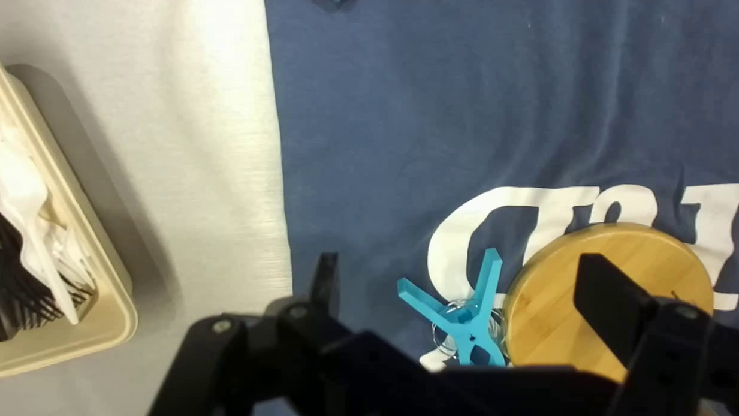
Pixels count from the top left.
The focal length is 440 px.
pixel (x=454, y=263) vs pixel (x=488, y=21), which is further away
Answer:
Pixel (x=454, y=263).
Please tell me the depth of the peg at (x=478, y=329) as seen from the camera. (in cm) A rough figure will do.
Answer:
About 33cm.
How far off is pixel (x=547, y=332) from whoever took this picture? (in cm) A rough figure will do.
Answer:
About 35cm.
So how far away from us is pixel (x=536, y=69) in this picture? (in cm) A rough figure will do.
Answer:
About 30cm.
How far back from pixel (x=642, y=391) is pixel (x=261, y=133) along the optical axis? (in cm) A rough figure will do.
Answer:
About 24cm.
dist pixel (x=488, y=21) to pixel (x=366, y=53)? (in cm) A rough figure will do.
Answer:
About 8cm.
